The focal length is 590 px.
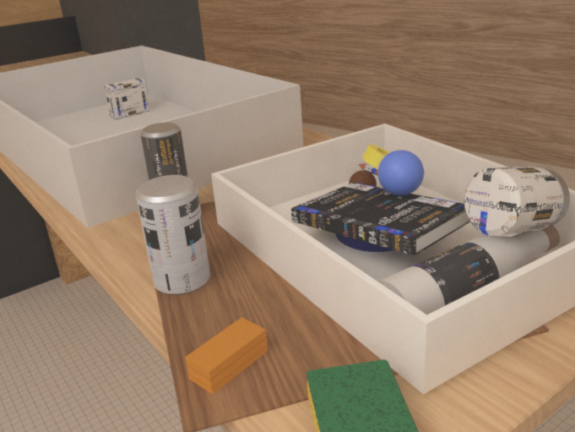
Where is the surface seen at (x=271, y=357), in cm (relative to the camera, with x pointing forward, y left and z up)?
(56.0, 1.5, -13.4)

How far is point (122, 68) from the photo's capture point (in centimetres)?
140.0

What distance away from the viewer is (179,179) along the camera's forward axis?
64.6 cm

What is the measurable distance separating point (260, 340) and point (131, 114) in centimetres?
88.1

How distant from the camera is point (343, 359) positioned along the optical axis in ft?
1.804

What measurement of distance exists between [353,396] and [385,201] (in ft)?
0.998

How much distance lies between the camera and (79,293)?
2.188 meters

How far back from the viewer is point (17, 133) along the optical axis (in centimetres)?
98.7

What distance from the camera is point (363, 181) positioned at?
2.698 ft

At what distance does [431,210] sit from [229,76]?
605mm

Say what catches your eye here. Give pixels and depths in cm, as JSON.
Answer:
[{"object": "book", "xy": [382, 216], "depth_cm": 66.9}, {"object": "box", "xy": [127, 98], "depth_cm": 128.0}, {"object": "block", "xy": [226, 355], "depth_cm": 52.7}, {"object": "bottle", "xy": [468, 268], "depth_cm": 56.9}]

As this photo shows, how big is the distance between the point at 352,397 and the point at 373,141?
1.685ft

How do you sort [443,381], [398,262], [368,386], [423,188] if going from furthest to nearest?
[423,188] > [398,262] > [443,381] > [368,386]

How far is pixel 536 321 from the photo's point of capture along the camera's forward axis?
0.566 metres

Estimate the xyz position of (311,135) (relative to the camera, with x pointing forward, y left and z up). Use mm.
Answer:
(1117, -47, 153)

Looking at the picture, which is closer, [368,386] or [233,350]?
[368,386]

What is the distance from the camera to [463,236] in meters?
0.731

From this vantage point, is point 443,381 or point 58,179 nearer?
point 443,381
